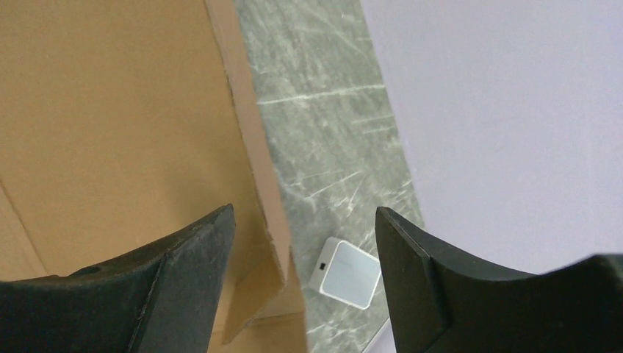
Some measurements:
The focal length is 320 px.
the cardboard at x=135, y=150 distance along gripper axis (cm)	6.5
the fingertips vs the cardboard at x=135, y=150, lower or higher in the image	lower
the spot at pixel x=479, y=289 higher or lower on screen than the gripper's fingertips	lower
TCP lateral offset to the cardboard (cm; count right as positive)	-11.5
